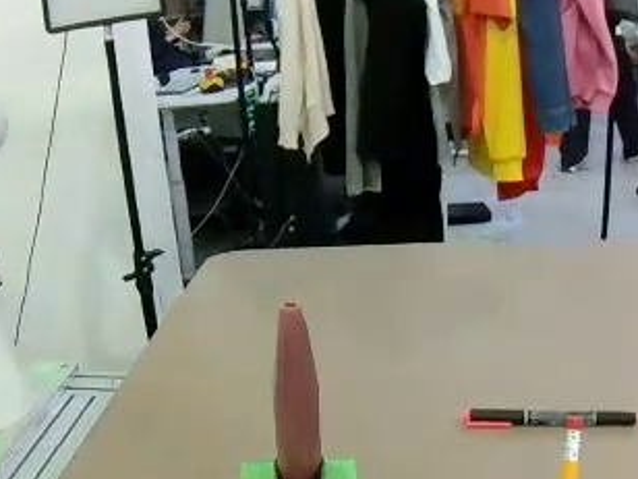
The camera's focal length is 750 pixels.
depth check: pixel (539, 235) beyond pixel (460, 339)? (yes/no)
Yes
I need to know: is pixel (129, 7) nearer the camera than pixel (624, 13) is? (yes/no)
Yes
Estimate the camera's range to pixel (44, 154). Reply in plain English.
From the viewpoint of this photo, pixel (44, 154) is 5.5 feet away.
